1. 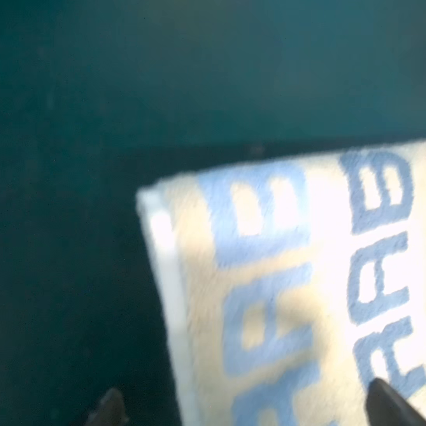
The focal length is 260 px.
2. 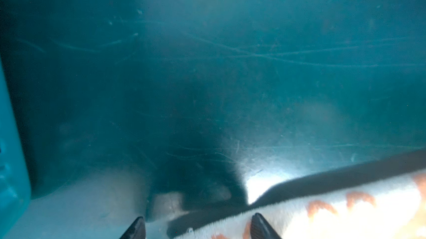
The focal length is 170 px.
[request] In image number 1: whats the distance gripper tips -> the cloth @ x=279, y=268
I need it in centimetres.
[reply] 4.2 centimetres.
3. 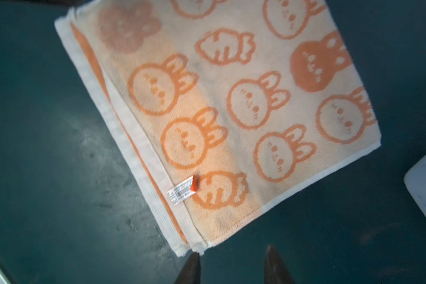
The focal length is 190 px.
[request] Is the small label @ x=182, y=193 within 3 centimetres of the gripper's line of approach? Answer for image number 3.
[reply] No.
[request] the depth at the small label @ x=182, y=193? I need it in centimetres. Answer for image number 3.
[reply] 19.8 centimetres.
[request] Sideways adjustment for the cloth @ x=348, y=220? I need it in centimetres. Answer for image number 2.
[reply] 9.4 centimetres to the right.
